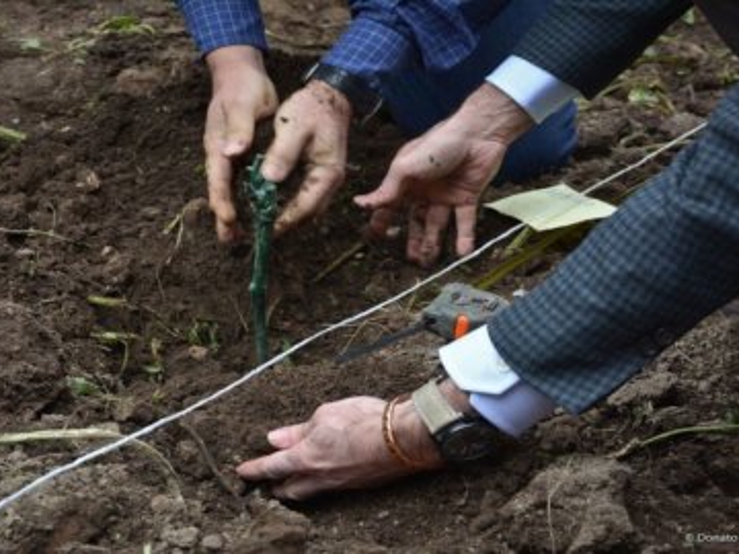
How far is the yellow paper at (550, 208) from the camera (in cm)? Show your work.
Edge pixels: (485, 204), (616, 209)
Real size ~ 27.1 cm
Size in the image = sqrt((616 - 485)**2 + (209 - 204)**2) = 131 px
Focal length ~ 1300 px
Depth = focal length * real size / size in the image = 1300 * 27.1 / 131 = 268.9 cm
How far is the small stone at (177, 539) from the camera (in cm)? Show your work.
Edge pixels: (160, 537), (199, 537)
Real size ~ 5.3 cm
Size in the image = 199 - 160 = 39 px
Depth = focal length * real size / size in the image = 1300 * 5.3 / 39 = 176.7 cm
